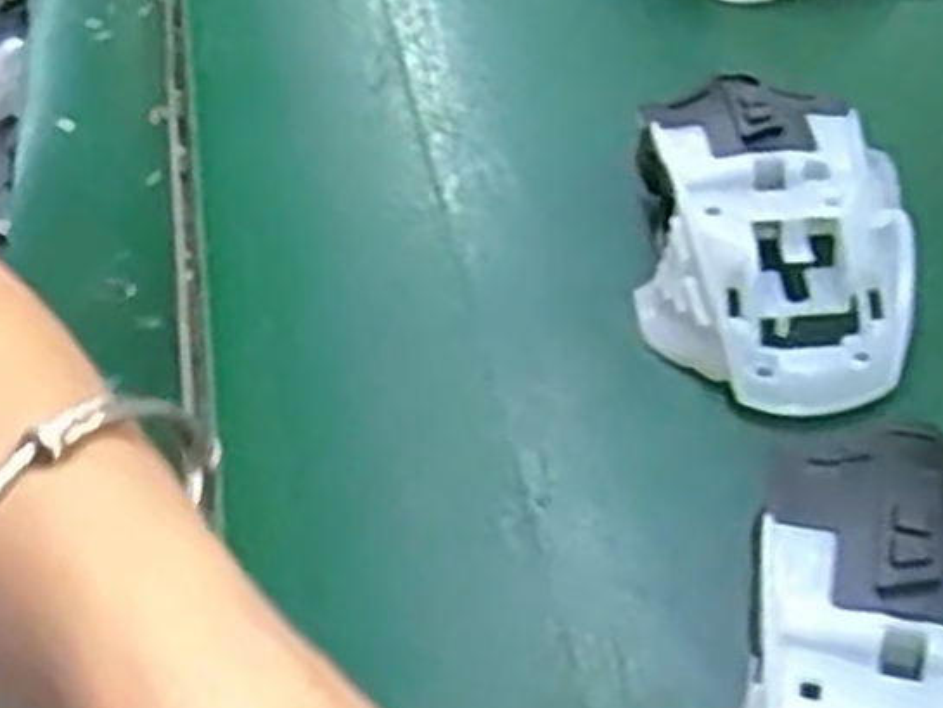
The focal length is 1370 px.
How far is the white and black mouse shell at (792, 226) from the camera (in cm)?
34.0
